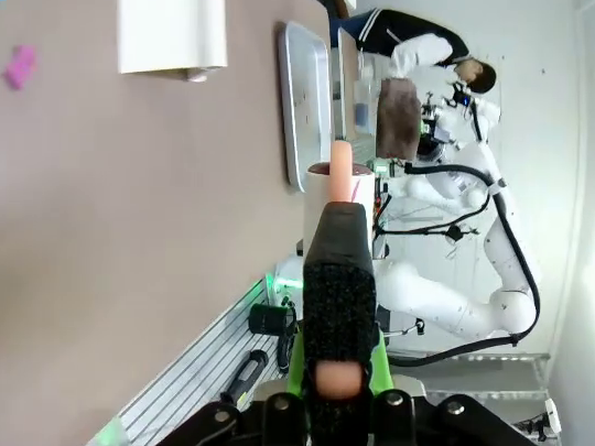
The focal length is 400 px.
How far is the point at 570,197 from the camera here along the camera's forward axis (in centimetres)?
308.3

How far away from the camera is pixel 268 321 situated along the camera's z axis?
0.98m

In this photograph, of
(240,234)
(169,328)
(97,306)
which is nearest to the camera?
(97,306)

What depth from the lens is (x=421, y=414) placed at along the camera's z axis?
0.317 ft

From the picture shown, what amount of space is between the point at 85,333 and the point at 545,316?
420.5 cm

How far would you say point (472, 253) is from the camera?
3561mm

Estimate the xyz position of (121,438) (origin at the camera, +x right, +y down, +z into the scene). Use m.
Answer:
(-0.276, 0.334, 0.518)

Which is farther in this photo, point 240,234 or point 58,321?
point 240,234

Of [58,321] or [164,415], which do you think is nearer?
[58,321]

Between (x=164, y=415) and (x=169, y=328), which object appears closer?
(x=169, y=328)

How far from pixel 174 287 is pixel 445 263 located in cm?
361.6

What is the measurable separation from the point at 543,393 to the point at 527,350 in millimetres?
522

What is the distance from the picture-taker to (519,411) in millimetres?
3112

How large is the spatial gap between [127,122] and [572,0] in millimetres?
3976

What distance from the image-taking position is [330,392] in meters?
0.11

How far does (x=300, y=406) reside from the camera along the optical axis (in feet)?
0.32

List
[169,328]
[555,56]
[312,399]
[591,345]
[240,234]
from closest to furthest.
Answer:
[312,399]
[169,328]
[240,234]
[591,345]
[555,56]

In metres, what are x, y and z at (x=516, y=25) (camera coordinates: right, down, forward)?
(1.974, -1.803, 2.945)

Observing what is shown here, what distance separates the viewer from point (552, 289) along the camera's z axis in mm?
3346

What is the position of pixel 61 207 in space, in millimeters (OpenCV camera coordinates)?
(-206, -14, 307)

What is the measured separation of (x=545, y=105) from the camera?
301.5 cm

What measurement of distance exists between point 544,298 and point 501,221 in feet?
10.58

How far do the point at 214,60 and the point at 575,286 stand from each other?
12.374 feet
